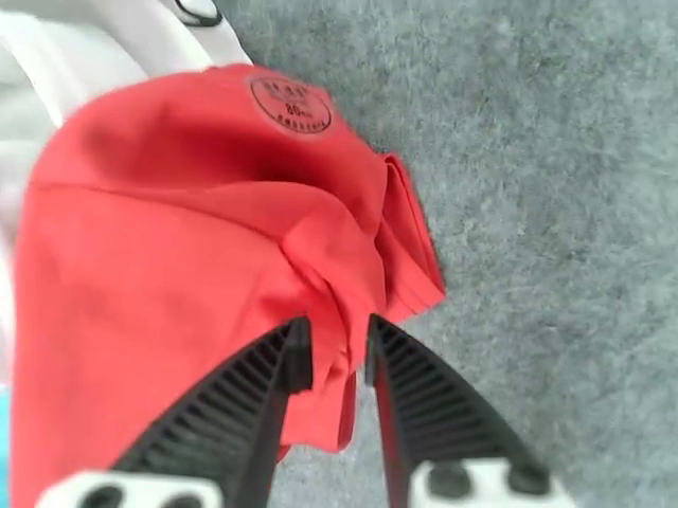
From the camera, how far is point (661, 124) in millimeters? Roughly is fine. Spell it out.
two hundred twenty millimetres
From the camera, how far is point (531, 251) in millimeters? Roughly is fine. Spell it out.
two hundred thirty-three millimetres
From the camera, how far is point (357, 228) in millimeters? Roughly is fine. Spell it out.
one hundred seventy-one millimetres
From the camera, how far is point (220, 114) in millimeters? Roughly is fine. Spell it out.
one hundred twenty-eight millimetres
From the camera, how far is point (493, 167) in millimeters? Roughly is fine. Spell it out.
two hundred twenty-four millimetres
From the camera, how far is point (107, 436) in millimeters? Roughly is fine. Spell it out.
one hundred sixteen millimetres
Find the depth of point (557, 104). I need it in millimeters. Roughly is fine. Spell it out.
two hundred eighteen millimetres
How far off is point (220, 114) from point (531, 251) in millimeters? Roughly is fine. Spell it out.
one hundred sixty-seven millimetres
